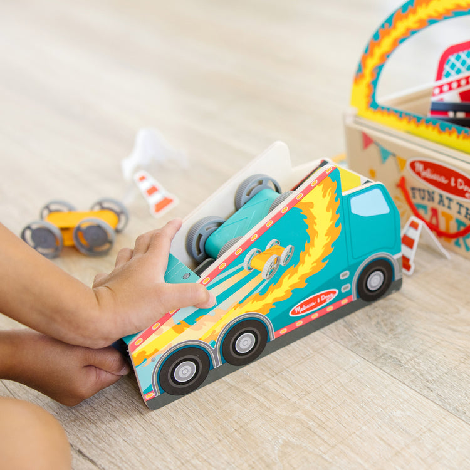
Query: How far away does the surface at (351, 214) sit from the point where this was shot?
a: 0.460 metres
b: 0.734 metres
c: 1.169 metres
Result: b
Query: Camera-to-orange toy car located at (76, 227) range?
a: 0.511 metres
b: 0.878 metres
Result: b
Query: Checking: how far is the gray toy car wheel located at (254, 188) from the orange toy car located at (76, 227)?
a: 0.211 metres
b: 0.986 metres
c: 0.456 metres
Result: a
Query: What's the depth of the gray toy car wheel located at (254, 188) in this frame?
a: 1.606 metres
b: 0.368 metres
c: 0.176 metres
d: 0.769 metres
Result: d
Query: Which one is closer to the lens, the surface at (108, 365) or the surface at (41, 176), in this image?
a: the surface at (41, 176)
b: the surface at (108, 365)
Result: b
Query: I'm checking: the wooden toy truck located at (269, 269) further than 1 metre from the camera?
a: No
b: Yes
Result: a
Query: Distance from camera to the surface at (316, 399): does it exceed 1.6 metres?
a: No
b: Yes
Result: a
